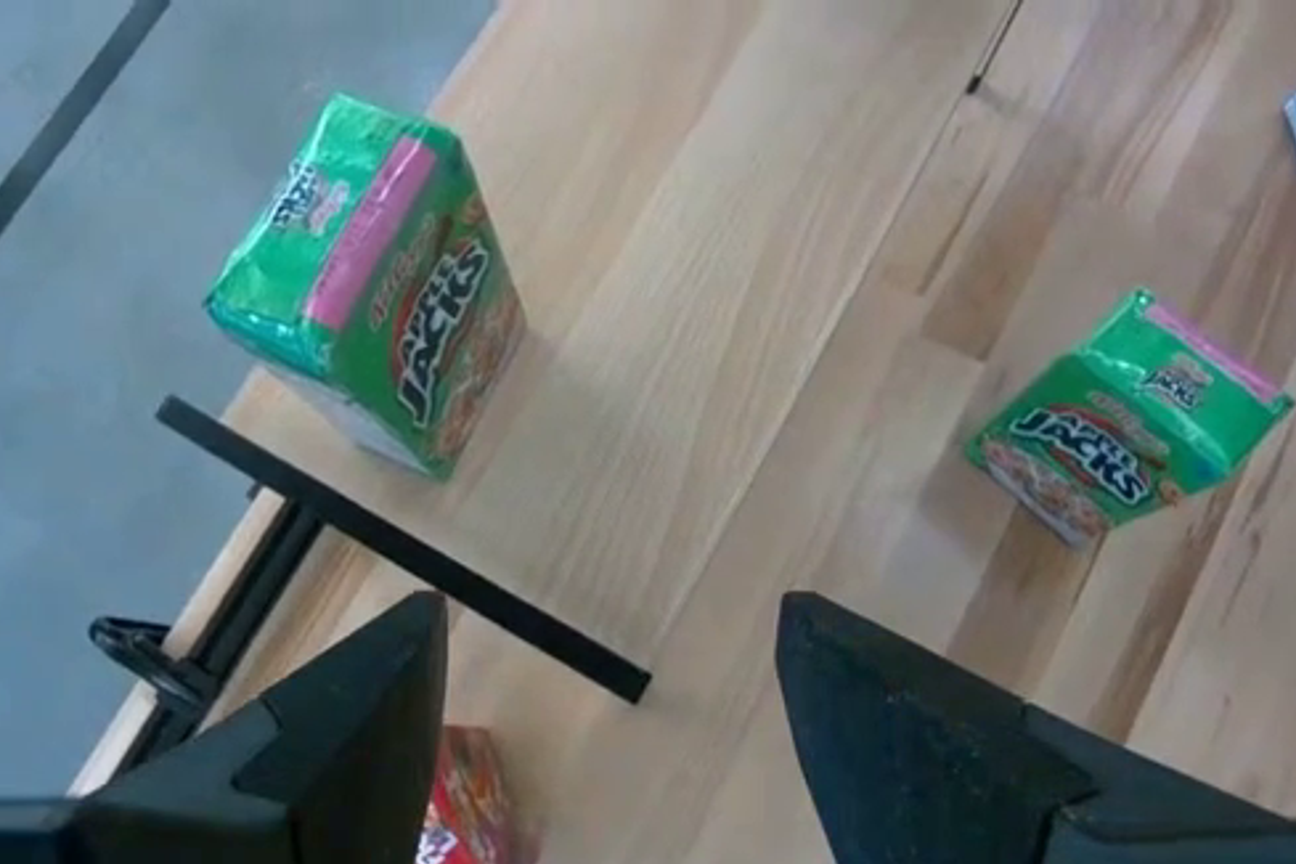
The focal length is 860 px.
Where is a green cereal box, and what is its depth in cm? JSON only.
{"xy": [1143, 412], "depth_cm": 32.6}
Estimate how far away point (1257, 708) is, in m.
0.400
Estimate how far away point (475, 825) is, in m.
0.342
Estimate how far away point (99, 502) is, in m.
1.467
